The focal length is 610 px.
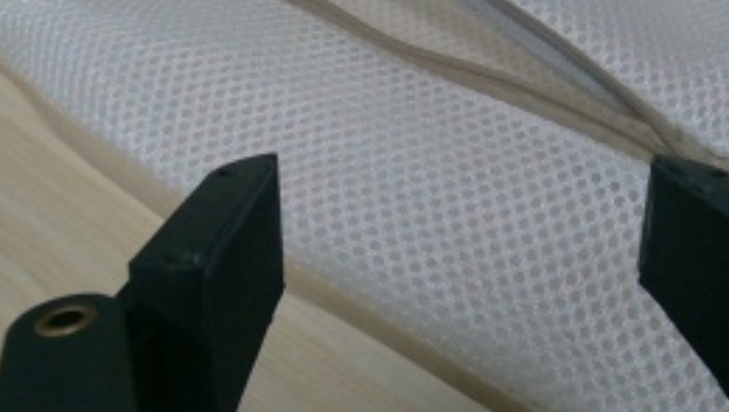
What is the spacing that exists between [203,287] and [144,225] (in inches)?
4.26

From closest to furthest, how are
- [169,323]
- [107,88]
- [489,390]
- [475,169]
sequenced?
[169,323]
[489,390]
[475,169]
[107,88]

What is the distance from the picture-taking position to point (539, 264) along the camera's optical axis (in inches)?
5.67

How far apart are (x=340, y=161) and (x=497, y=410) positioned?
73 millimetres

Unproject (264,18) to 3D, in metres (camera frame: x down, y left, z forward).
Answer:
(-0.060, 0.032, 0.194)

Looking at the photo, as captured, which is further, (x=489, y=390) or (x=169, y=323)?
(x=489, y=390)

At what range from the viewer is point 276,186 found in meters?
0.096

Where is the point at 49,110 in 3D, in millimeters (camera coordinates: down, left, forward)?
(-30, 97, 192)

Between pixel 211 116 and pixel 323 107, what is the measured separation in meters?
0.031

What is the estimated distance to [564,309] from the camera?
138 millimetres

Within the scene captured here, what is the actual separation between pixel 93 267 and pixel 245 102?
0.193 ft

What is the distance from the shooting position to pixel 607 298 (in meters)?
0.139

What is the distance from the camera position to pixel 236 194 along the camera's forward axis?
0.279 feet

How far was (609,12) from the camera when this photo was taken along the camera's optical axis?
0.165 meters

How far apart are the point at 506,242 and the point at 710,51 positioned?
0.083 m

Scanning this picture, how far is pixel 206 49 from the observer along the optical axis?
0.187 meters

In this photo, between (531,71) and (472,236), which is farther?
(531,71)

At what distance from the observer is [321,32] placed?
189 millimetres

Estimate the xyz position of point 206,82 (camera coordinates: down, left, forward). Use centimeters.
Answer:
(-3.6, 4.6, 17.9)

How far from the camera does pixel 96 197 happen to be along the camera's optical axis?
0.175 metres

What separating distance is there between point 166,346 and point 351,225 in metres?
0.085

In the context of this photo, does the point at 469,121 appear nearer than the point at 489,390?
No

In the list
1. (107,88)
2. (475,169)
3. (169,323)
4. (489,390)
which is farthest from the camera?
(107,88)
